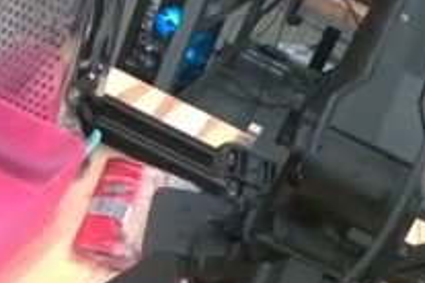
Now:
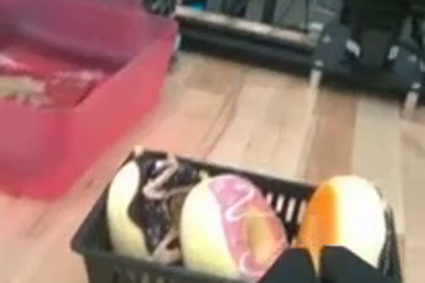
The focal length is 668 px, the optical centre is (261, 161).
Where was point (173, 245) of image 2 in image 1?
out of view
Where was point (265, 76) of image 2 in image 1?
hidden
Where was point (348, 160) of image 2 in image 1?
out of view
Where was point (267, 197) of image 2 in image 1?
out of view
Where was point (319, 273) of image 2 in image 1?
on the gripper
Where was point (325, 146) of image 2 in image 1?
out of view
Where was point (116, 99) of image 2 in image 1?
out of view
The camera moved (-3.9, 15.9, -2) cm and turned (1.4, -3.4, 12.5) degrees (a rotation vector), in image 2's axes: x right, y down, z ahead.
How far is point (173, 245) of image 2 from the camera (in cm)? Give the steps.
In image 1: out of view, so can't triangulate
Estimated depth ≈ 32.6 cm
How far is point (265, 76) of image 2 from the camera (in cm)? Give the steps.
In image 1: hidden, so can't triangulate
Estimated depth ≈ 73.8 cm
